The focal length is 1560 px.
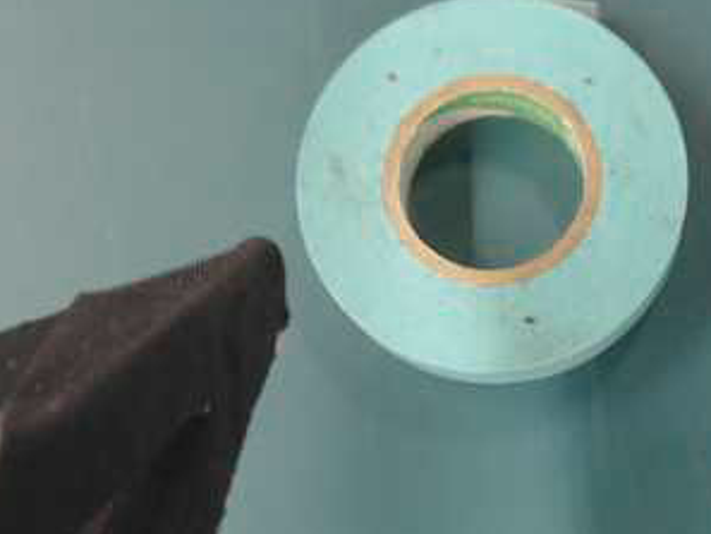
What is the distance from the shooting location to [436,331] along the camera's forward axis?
206 millimetres

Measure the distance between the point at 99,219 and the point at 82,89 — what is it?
2.0 centimetres

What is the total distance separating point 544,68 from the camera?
21.2 centimetres

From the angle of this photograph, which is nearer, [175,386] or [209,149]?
[175,386]

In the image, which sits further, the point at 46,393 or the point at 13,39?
the point at 13,39

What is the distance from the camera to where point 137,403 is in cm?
11.6

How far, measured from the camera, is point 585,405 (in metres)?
0.21

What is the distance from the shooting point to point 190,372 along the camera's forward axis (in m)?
0.13

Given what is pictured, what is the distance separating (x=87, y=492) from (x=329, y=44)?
13.1 cm

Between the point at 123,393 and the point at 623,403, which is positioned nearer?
the point at 123,393

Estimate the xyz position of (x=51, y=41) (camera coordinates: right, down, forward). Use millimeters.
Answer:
(-45, -33, 235)

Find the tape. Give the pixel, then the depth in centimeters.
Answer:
[494, 185], 22.0 centimeters

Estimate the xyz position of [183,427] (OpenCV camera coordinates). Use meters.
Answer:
(-0.014, 0.013, 0.133)

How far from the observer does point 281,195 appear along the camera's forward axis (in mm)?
225

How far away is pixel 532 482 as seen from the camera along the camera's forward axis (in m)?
0.21

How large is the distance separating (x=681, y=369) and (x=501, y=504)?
0.03 meters

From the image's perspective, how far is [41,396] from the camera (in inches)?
4.17

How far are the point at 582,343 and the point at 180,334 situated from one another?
8.8cm
